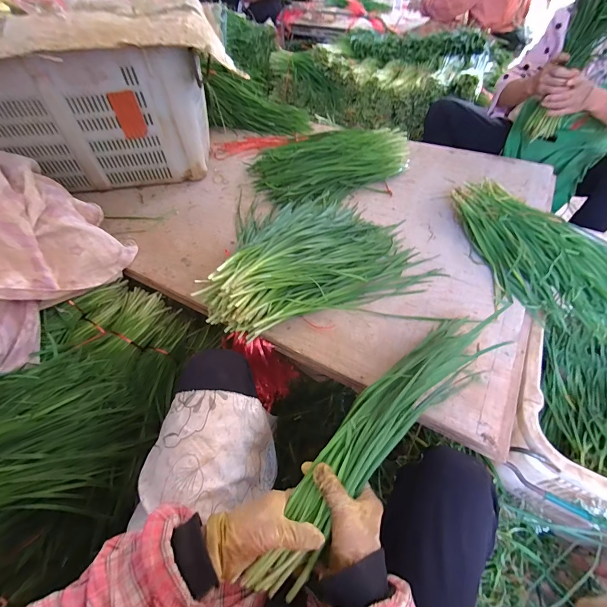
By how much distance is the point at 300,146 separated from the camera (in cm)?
97.4

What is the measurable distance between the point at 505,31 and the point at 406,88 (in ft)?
3.049

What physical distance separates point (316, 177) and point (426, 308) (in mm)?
480

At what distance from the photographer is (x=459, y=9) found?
182.8 centimetres

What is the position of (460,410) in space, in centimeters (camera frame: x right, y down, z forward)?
(24.1, 16.4, 49.7)

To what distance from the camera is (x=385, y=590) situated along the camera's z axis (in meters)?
0.312

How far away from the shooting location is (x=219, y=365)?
0.500 metres

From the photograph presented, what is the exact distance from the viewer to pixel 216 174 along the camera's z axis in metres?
0.991

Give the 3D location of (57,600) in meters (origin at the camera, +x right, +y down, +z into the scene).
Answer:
(-0.222, 0.268, 0.293)

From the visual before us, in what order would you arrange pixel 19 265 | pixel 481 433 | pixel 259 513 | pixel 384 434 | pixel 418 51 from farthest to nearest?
pixel 418 51
pixel 19 265
pixel 481 433
pixel 384 434
pixel 259 513

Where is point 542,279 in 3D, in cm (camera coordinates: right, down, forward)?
(46.8, -4.7, 63.7)

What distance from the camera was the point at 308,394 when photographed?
90.2 centimetres

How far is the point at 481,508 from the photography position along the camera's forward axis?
40.2cm

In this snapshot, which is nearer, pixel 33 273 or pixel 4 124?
pixel 33 273

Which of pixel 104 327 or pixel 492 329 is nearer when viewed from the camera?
pixel 492 329

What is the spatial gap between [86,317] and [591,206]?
1.394 metres

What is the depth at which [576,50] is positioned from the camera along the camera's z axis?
2.372 feet

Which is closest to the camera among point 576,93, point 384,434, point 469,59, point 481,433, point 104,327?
point 384,434

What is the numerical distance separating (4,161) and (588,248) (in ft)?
4.161

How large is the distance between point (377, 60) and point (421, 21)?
28.49 inches

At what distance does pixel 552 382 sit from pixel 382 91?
1.322 m

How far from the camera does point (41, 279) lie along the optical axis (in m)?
0.592

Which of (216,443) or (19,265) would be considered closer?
(216,443)
